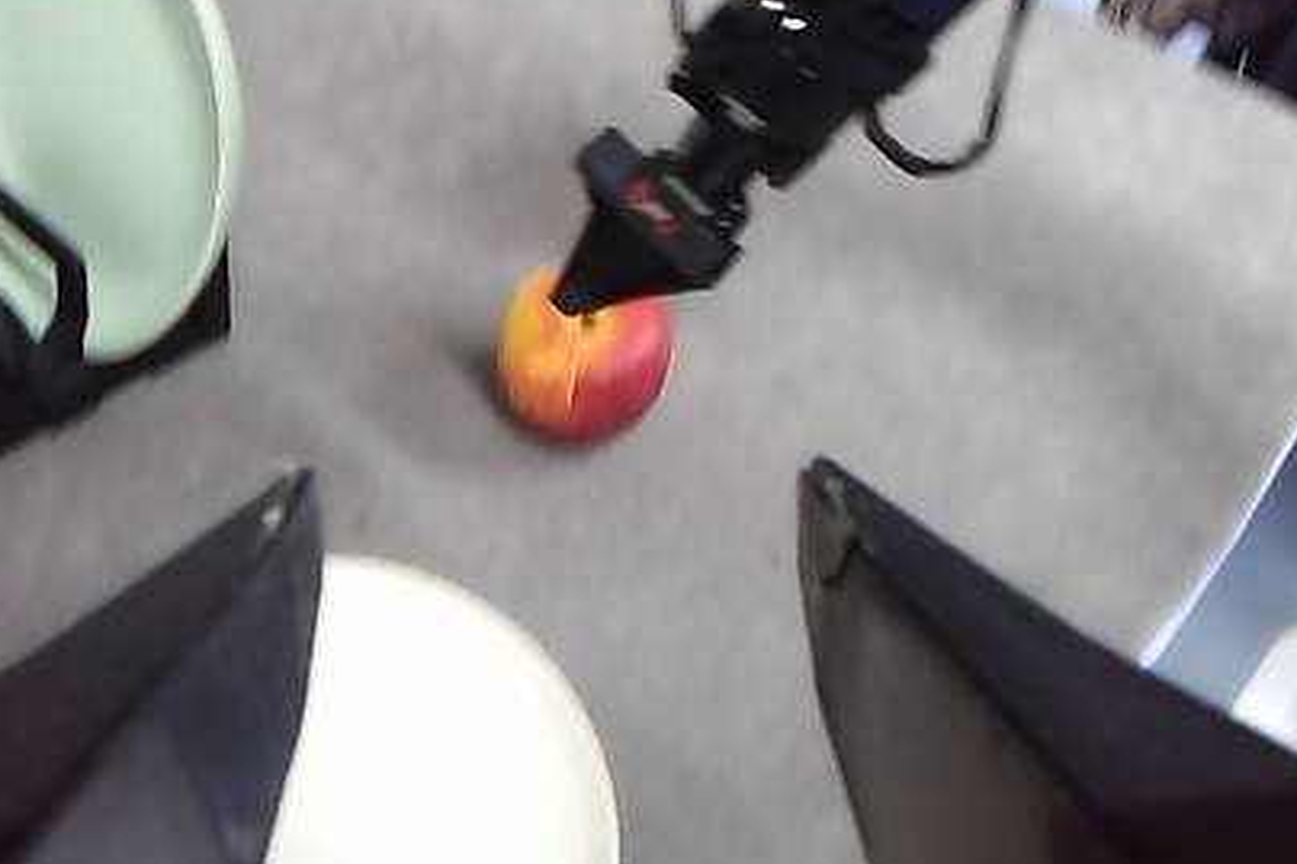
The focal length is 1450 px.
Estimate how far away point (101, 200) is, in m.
0.61
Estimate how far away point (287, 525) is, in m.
0.12
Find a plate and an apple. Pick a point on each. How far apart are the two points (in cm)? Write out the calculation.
Plate: at (72, 62), depth ≈ 61.5 cm
Apple: at (579, 377), depth ≈ 57.9 cm
Offset across the image ≈ 24.9 cm
Depth offset = 61.5 - 57.9 = 3.6 cm
Straight-line distance = √(offset across the image² + depth offset²) = √(24.9² + 3.6²) = 25.2 cm
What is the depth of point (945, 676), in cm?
9.6
